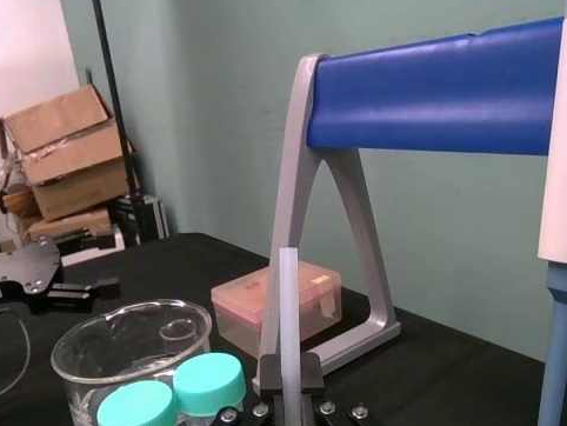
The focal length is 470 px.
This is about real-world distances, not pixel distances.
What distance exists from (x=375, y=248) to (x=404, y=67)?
0.609ft

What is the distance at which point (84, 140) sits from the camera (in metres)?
1.717

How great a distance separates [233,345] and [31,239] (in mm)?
1461

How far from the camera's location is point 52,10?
90.34 inches

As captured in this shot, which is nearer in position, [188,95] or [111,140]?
[188,95]

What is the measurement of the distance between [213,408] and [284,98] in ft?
2.901

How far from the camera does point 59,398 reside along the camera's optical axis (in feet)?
1.371

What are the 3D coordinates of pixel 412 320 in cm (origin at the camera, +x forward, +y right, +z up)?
(48.9, 13.3, -11.1)

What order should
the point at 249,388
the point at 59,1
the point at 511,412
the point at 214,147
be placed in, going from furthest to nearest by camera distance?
the point at 59,1 → the point at 214,147 → the point at 249,388 → the point at 511,412

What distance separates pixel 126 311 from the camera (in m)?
0.315

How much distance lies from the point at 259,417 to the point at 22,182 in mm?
2142

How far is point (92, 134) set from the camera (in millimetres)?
1732

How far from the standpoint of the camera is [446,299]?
803 mm

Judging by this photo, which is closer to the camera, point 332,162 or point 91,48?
point 332,162

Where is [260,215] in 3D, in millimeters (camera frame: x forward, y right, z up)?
(1244, -62, -7)

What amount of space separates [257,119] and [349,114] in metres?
0.831

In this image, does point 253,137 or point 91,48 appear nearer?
point 253,137

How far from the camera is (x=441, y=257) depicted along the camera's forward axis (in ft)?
2.575

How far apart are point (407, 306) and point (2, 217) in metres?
2.196

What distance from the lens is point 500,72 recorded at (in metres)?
0.246

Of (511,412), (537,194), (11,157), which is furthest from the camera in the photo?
(11,157)

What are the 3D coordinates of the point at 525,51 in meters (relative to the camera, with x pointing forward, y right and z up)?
(0.236, 0.122, 0.082)

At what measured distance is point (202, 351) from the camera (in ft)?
0.848
